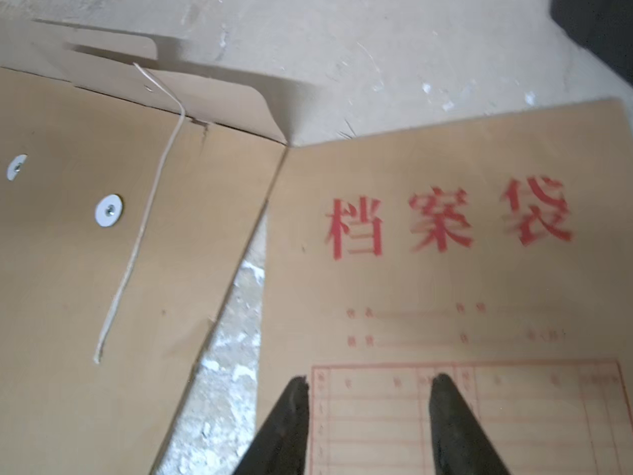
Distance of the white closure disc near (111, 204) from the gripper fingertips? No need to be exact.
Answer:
27 cm.
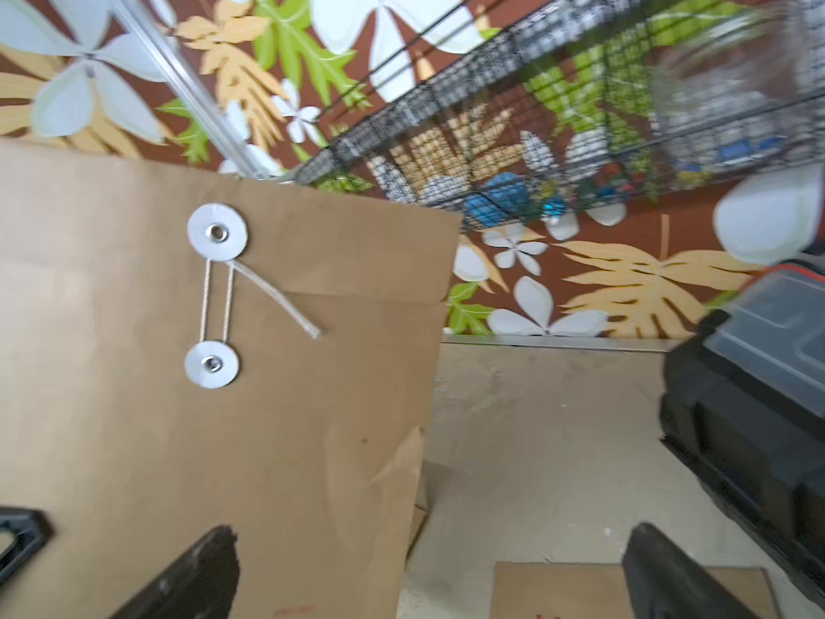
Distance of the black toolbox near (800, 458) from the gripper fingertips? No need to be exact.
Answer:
24 cm.
